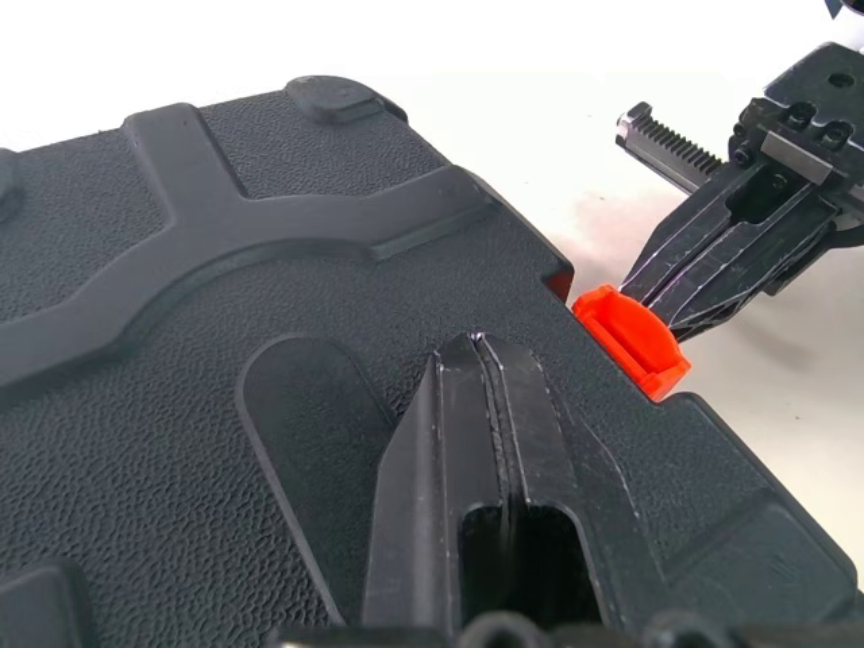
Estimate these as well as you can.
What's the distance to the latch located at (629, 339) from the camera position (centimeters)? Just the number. 12.0
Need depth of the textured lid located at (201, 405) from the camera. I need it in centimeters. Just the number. 9.8
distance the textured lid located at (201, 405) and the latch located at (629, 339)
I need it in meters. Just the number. 0.090
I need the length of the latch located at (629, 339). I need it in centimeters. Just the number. 2.8
